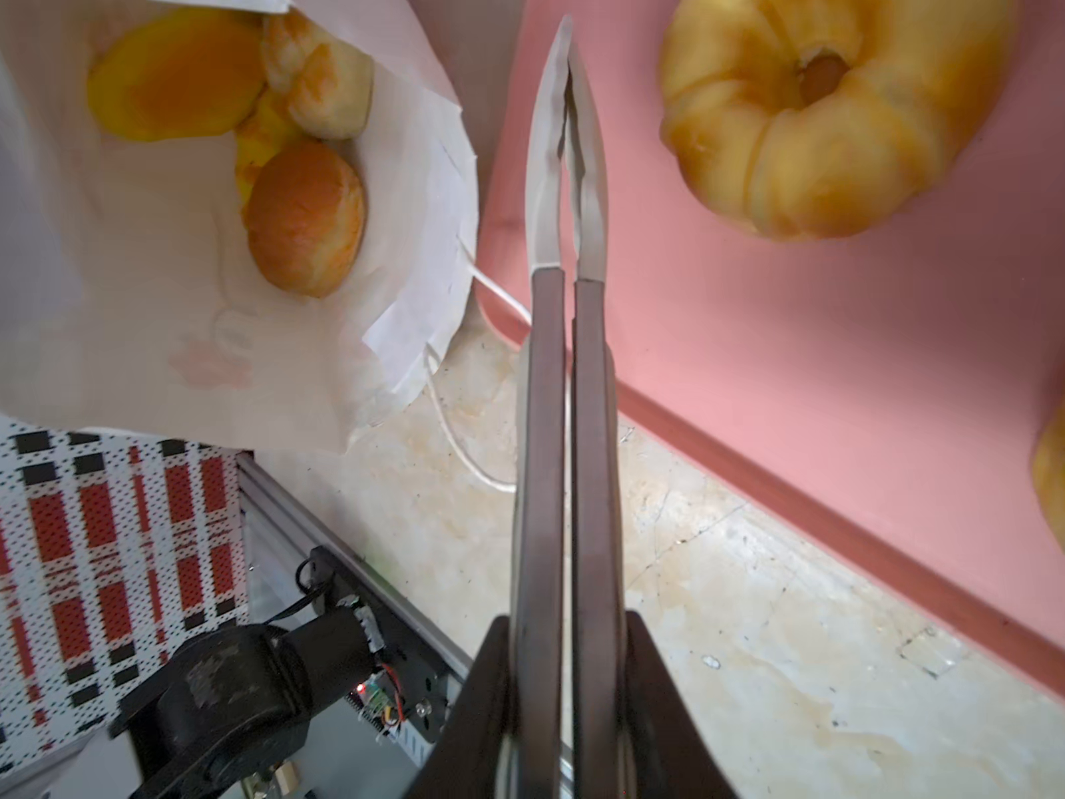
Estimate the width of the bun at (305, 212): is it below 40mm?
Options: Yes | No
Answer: No
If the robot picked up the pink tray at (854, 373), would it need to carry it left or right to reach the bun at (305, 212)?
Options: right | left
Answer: left
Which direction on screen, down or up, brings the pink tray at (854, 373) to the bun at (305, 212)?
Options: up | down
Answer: up
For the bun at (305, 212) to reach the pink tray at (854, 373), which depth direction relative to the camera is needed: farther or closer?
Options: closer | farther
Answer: closer
